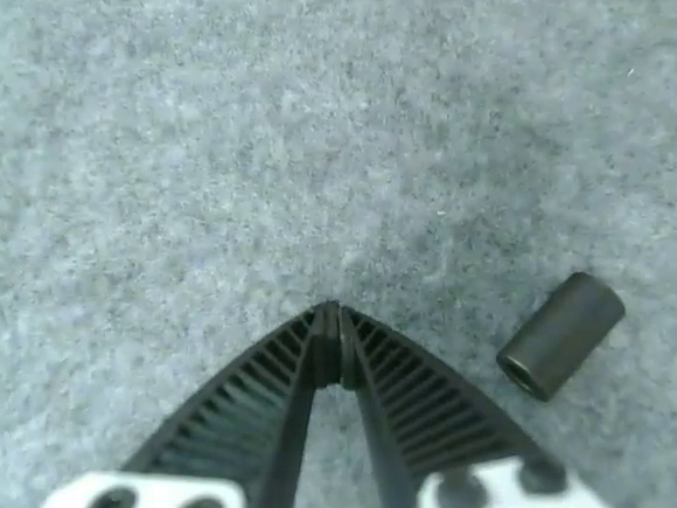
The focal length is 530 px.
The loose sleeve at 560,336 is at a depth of 14 centimeters.
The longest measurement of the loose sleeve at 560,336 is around 4 centimeters.
